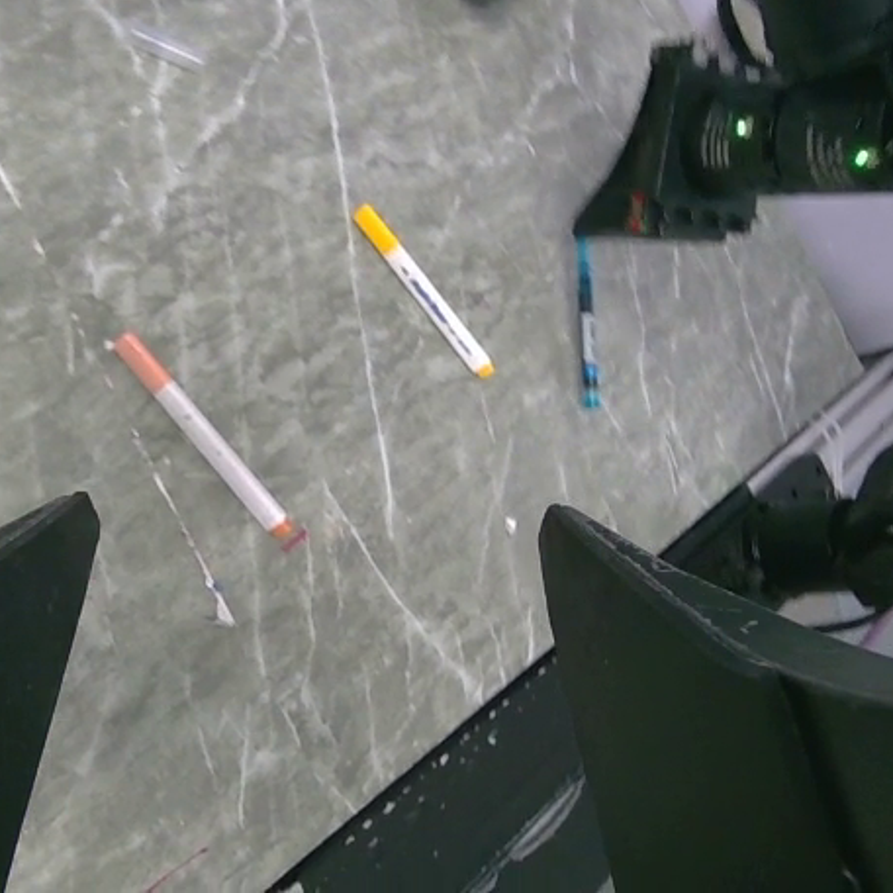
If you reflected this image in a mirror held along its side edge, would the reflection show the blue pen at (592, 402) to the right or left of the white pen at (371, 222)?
Left.

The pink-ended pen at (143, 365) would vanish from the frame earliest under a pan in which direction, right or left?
Right.

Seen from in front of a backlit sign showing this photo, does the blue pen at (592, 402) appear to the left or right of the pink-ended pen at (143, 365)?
Right.

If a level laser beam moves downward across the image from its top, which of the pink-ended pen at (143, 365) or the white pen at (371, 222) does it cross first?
The white pen.

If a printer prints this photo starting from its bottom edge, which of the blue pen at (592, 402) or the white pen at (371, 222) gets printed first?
The blue pen.

